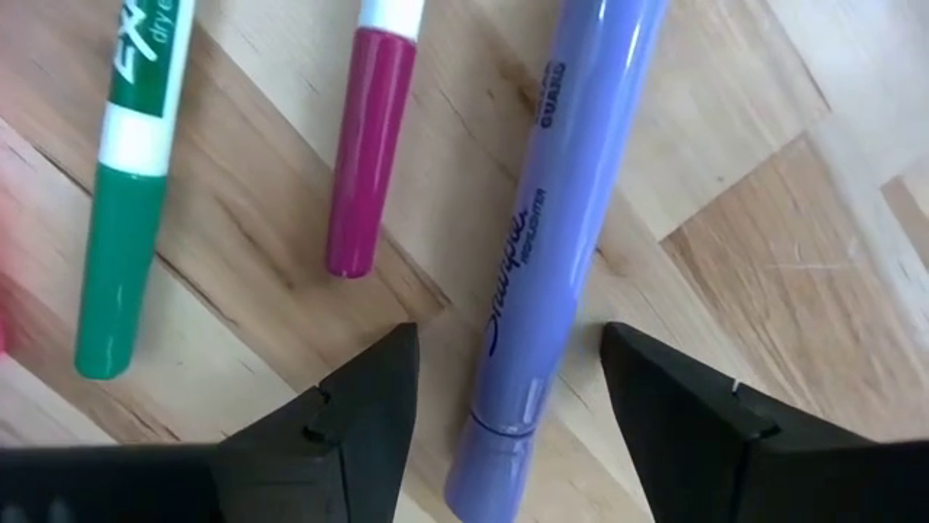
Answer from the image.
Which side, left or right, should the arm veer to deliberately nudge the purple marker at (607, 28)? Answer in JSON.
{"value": "right"}
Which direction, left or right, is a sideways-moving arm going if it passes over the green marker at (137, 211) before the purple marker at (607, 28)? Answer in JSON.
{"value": "right"}
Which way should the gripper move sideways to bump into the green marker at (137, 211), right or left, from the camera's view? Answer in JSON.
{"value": "left"}
